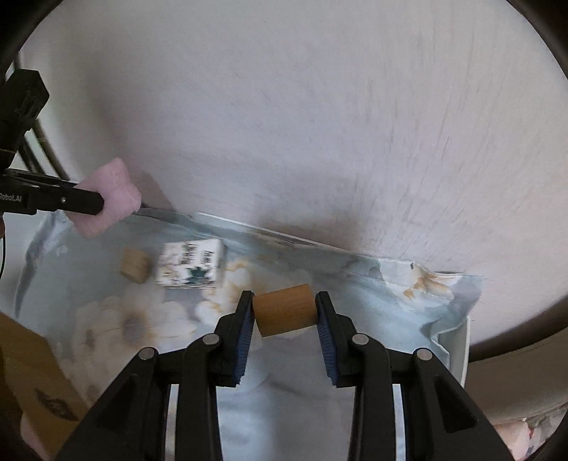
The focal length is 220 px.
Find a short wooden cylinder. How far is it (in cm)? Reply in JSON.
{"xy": [286, 310], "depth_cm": 10.9}
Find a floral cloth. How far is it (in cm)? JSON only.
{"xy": [290, 378], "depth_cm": 14.6}
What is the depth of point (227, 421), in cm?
12.4
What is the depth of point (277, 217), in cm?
17.2
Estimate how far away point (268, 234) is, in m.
0.19
